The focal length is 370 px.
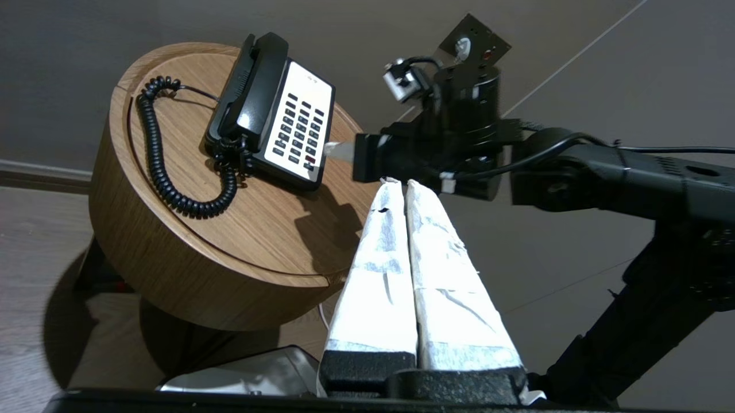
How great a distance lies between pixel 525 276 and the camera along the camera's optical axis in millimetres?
993

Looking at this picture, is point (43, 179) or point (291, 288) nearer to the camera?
point (291, 288)

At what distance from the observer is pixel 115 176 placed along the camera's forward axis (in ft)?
1.221

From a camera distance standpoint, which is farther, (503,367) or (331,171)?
(331,171)

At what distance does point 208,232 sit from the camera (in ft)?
1.252

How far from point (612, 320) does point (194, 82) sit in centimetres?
58.9

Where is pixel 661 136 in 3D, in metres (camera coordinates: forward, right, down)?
(0.834, 0.651, -0.167)

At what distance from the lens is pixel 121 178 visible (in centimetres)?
36.3

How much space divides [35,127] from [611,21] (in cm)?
136.0

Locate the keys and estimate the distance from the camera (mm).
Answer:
[301,128], 514 mm

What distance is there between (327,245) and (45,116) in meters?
0.679

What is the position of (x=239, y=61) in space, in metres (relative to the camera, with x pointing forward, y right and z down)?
(0.497, -0.181, -0.202)

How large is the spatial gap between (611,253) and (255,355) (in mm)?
813

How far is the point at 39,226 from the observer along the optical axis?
817 mm

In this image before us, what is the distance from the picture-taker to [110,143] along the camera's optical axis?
374 millimetres

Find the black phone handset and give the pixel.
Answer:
[252, 86]

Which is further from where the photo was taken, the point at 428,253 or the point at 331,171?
the point at 331,171

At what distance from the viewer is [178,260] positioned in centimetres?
37.4

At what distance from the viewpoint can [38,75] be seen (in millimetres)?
647
